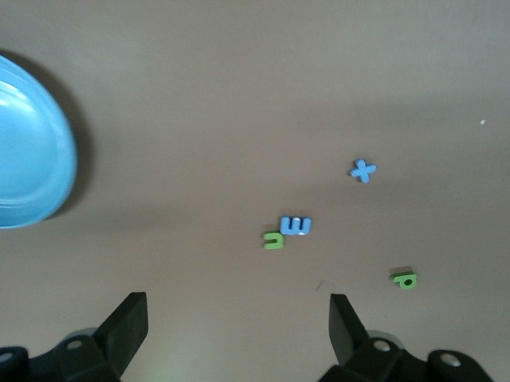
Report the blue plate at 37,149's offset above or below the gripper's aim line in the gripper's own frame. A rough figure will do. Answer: Up: 10 cm.
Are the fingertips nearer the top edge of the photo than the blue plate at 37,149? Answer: No.
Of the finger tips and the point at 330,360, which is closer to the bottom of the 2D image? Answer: The point at 330,360.
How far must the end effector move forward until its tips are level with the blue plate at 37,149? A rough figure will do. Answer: 19 cm.
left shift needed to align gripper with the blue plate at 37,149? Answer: Yes.
